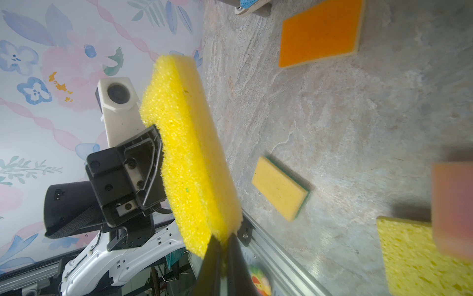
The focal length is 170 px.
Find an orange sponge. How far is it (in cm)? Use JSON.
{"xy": [319, 33], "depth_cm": 23.5}
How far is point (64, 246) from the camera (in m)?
0.577
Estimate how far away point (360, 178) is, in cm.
22.7
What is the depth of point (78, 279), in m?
0.311
